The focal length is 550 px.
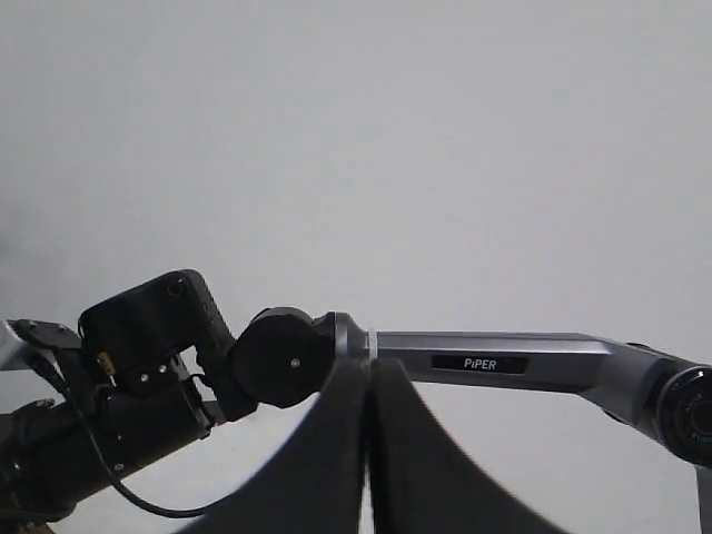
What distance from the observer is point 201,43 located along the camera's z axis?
3.160ft

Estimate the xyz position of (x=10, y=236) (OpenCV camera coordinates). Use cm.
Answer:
(-71.6, -1.4, 114.7)

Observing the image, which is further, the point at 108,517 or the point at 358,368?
the point at 108,517

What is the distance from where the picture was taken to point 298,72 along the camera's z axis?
2.929ft

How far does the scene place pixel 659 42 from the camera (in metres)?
0.685

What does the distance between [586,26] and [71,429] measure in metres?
0.725

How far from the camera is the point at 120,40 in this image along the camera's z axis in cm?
103.1

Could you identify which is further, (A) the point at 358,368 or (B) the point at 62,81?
(B) the point at 62,81

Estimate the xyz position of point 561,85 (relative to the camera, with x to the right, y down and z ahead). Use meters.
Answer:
(0.270, -0.209, 0.732)

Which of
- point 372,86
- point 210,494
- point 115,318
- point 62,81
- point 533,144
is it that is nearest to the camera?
point 115,318

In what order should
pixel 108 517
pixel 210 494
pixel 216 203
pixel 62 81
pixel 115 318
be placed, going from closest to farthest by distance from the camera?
1. pixel 115 318
2. pixel 108 517
3. pixel 210 494
4. pixel 216 203
5. pixel 62 81

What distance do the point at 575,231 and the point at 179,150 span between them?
2.217 feet

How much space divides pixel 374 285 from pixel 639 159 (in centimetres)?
39.3

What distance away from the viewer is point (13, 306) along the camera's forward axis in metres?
1.123

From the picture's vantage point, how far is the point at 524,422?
0.724 m

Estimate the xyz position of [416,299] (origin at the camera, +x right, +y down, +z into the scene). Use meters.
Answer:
(0.087, 0.083, 0.804)

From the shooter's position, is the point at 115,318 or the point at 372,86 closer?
the point at 115,318

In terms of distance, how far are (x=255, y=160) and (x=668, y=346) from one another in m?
0.660

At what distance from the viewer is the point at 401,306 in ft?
2.669

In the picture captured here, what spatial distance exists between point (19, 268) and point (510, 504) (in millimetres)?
1285

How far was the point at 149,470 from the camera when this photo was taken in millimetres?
626

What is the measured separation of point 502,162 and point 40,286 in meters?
0.930

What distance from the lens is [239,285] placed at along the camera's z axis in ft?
3.086
